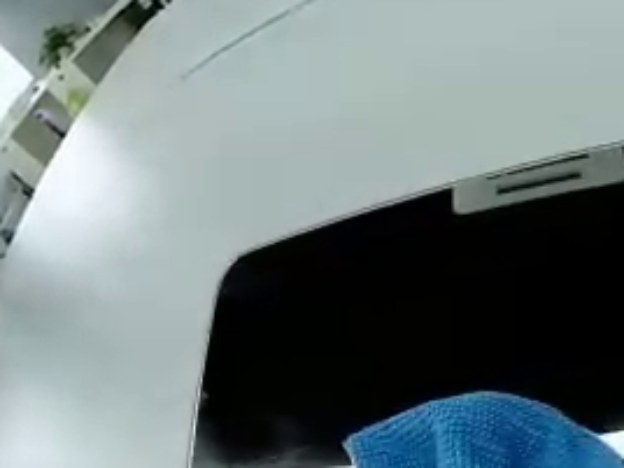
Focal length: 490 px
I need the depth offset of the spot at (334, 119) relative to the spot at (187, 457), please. About 7.8 centimetres
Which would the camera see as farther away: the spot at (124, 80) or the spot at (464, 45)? The spot at (124, 80)
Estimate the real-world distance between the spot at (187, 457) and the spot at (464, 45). About 26.2 centimetres
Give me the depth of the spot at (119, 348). About 29.4 centimetres
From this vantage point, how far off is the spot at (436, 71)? About 26.0 centimetres
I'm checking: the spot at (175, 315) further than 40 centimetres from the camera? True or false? False
